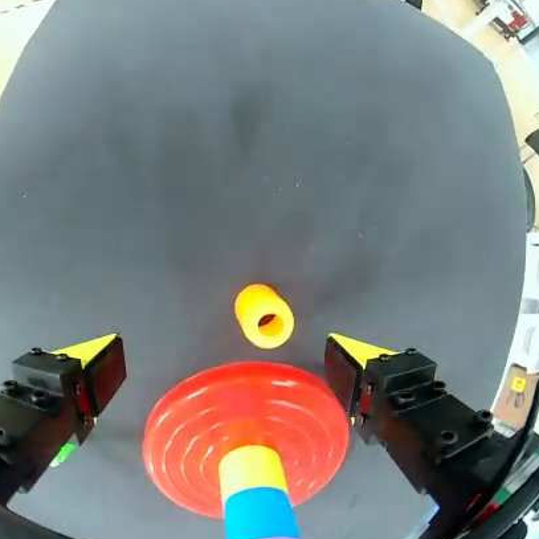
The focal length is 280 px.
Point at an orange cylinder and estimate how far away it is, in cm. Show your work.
Position in the image: (266, 319)
Opposite edges: (244, 333), (281, 300)
Apparent size = sqrt((281 - 244)**2 + (333 - 300)**2) = 50 px
True size ~ 2.7 cm
Depth = focal length * true size / apparent size = 280 * 2.7 / 50 = 15.1 cm
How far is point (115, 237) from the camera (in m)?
0.19
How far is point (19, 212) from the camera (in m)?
0.19
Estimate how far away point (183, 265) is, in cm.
19.3
